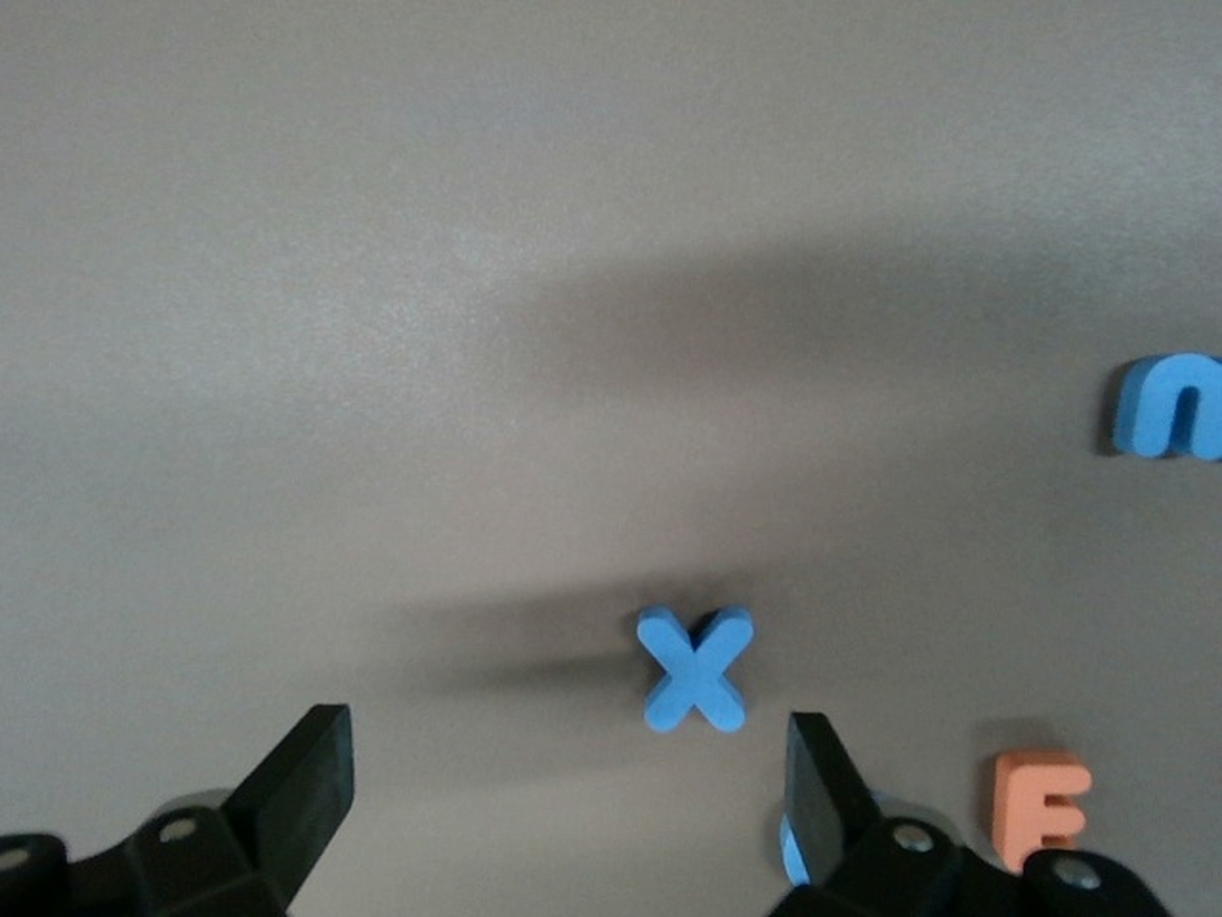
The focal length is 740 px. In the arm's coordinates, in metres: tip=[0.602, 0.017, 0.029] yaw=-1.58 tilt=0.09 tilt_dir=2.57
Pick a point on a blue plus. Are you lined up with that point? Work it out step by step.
Blue plus: at (694, 682)
Where the gripper would land: (584, 677)
Offset right in the image ≈ 0.029 m
Offset up in the image ≈ 0.002 m
Image right, in the arm's axes = (cos(yaw), sin(yaw)) = (cos(-1.58), sin(-1.58)) = (-0.009, -1.000)
Image up, in the arm's axes = (-sin(yaw), cos(yaw)) = (1.000, -0.009)
Move = offset right * image right + offset up * image up = 0.029 * (-0.009, -1.000) + 0.002 * (1.000, -0.009) = (0.002, -0.029) m
New position = tip + move = (0.602, 0.017) + (0.002, -0.029) = (0.604, -0.012) m
Length of the move = sqrt(0.002^2 + (-0.029)^2) = 0.029 m
Lined up (within 0.02 m)? 0.029 >= 0.02, so no
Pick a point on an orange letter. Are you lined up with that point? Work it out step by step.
Orange letter: at (1037, 816)
Where the gripper would land: (584, 677)
Offset right in the image ≈ 0.118 m
Offset up in the image ≈ -0.037 m
Image right, in the arm's axes = (cos(yaw), sin(yaw)) = (cos(-1.58), sin(-1.58)) = (-0.009, -1.000)
Image up, in the arm's axes = (-sin(yaw), cos(yaw)) = (1.000, -0.009)
Move = offset right * image right + offset up * image up = 0.118 * (-0.009, -1.000) + (-0.037) * (1.000, -0.009) = (-0.038, -0.118) m
New position = tip + move = (0.602, 0.017) + (-0.038, -0.118) = (0.564, -0.101) m
Length of the move = sqrt((-0.038)^2 + (-0.118)^2) = 0.124 m
Lined up (within 0.02 m)? 0.124 >= 0.02, so no
